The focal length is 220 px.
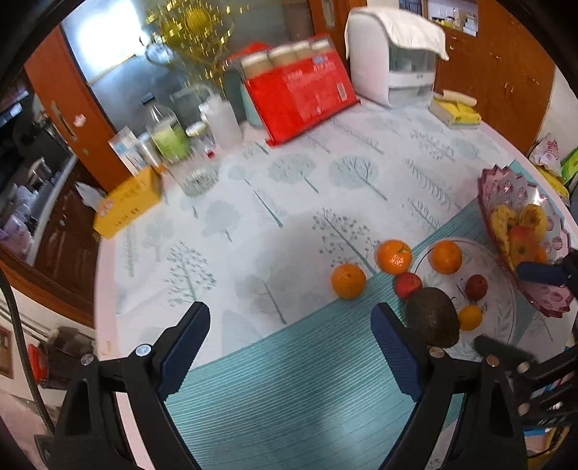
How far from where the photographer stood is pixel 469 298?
0.212 meters

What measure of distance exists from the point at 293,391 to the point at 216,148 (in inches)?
20.02

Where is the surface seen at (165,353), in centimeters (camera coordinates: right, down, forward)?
(-4.7, 4.4, 6.6)

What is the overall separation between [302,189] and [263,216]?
0.081 metres

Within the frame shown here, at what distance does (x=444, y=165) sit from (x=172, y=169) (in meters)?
0.555

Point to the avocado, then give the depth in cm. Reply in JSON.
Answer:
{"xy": [432, 317], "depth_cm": 17.6}

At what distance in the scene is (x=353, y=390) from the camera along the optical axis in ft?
0.635

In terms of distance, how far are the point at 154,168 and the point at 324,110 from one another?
421mm

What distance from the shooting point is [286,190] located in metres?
0.370

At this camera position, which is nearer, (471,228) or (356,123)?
(471,228)

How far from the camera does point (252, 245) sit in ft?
1.048

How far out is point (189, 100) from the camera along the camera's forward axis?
402 millimetres

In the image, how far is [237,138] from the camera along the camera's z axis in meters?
0.478

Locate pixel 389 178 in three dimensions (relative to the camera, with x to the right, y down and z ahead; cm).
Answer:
(17.5, -9.9, 35.2)

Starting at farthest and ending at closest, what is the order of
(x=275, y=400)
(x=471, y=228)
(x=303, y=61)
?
1. (x=303, y=61)
2. (x=471, y=228)
3. (x=275, y=400)

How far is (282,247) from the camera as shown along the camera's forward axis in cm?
31.0

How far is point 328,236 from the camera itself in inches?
12.13

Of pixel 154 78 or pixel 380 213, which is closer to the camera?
pixel 380 213
